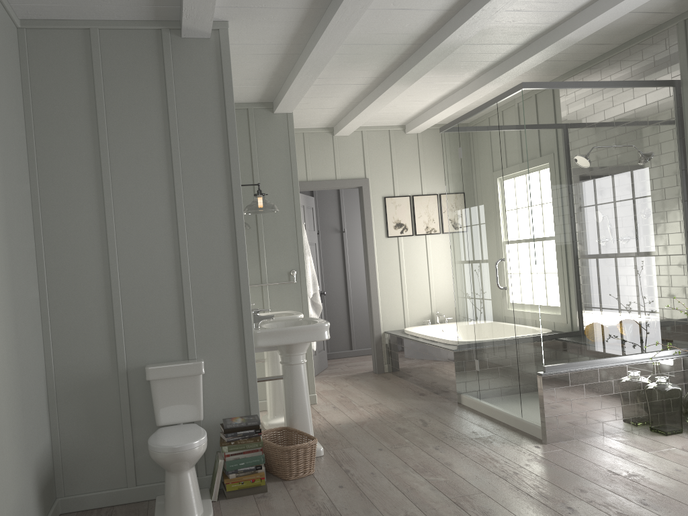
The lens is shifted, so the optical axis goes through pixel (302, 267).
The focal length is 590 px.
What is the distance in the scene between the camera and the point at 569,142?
3957 millimetres

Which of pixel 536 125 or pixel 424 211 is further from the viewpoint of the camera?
pixel 424 211

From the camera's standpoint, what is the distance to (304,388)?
4.01 m

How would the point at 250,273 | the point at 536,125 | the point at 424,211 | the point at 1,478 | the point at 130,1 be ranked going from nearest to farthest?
the point at 1,478, the point at 130,1, the point at 536,125, the point at 250,273, the point at 424,211

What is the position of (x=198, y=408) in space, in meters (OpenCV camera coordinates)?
(-0.60, 0.81, 3.40)

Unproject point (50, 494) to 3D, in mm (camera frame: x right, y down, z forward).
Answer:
(-1362, 1230, 3210)

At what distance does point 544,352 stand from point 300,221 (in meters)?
2.44

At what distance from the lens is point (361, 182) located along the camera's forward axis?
6.64 meters

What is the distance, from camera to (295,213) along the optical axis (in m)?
5.45

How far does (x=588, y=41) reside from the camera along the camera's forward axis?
14.6ft

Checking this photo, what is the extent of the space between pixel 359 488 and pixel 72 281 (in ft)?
6.59

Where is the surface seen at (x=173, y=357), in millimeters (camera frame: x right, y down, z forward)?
(-759, 526, 3481)

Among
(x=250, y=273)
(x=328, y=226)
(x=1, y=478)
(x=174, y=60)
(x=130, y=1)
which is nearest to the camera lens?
(x=1, y=478)

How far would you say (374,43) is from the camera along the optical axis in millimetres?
4129

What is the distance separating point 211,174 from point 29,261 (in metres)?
1.12

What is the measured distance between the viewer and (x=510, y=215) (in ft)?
13.6

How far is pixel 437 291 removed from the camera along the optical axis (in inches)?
269

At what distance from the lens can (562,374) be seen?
12.7 feet

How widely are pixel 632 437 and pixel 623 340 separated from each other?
0.63m

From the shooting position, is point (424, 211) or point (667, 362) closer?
point (667, 362)

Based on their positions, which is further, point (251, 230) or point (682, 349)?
point (251, 230)

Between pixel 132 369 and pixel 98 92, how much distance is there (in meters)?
1.61

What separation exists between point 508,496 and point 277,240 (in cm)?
303
